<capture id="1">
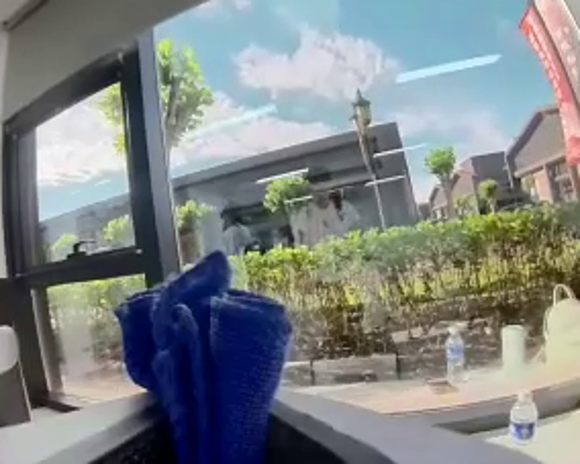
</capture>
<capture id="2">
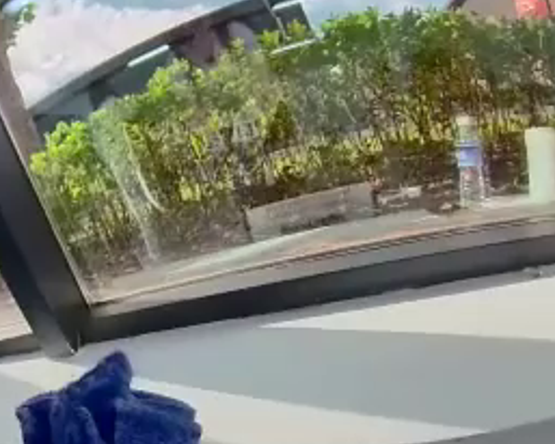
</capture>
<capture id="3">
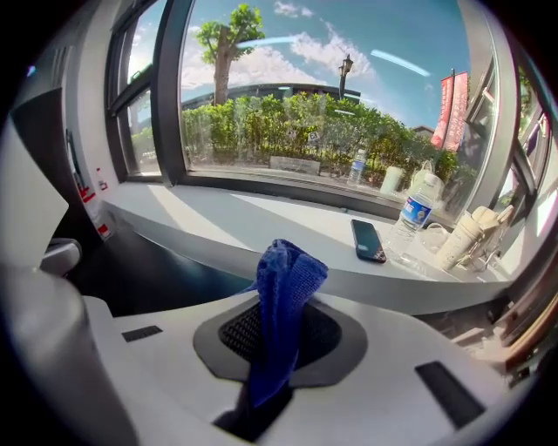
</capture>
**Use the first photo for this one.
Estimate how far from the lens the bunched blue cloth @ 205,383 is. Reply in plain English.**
It's about 7.5 centimetres away.

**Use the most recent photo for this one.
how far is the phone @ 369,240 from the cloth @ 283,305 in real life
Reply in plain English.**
Around 35.0 centimetres, point to point.

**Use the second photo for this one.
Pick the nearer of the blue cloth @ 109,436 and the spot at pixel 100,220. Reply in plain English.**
Should be the blue cloth @ 109,436.

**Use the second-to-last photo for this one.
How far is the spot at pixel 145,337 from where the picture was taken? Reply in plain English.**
Maybe 53.3 centimetres.

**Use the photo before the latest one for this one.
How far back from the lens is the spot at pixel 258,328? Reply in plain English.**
51.2 centimetres from the camera.

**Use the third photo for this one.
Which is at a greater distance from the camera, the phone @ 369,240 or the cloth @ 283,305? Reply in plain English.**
My answer is the phone.

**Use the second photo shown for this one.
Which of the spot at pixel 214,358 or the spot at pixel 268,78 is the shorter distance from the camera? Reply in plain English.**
The spot at pixel 214,358 is in front.

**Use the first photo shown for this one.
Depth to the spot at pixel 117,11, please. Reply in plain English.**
About 96.2 centimetres from the camera.

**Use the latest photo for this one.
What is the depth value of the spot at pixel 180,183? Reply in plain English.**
About 58.6 centimetres.

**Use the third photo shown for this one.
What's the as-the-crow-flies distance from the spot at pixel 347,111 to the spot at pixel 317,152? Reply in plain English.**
My estimate is 20.0 centimetres.

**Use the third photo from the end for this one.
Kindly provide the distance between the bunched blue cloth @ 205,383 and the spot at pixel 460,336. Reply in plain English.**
106.3 centimetres

